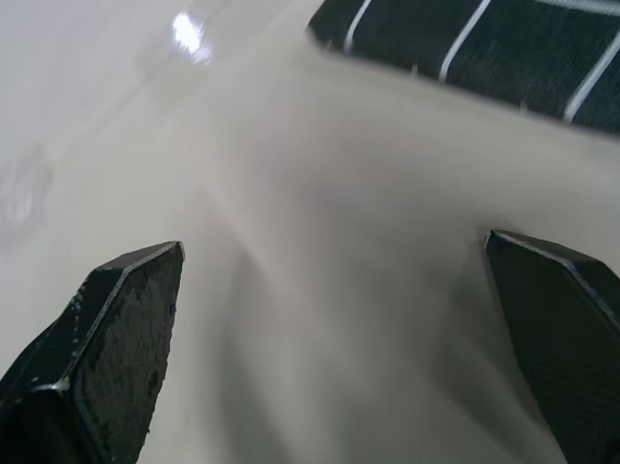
Q: distance from camera to the point at 199,101? Don't use digits.
A: seventeen centimetres
Q: Distance, the point at 417,239 to the point at 551,78? Don't use digits.
A: five centimetres
Q: I want to know how far the point at 137,353 is from the camera. Don't use digits.
A: seven centimetres
Q: Judge whether the point at 368,284 lies more than 20 centimetres away from the camera.
A: no
